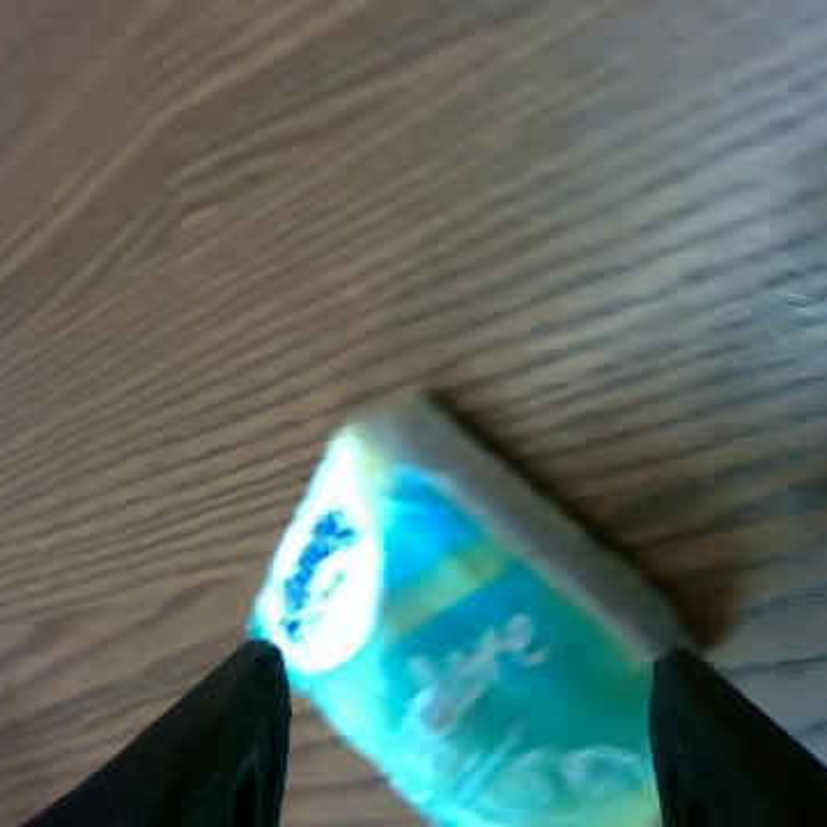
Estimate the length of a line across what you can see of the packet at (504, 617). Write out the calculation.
True size ≈ 5.2 cm
Edges: (377, 768), (582, 527)
Size in pixels = √((582 − 377)² + (768 − 527)²) = 316 px
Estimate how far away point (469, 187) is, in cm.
13.1
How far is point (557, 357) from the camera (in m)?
0.130
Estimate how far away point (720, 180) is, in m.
0.111
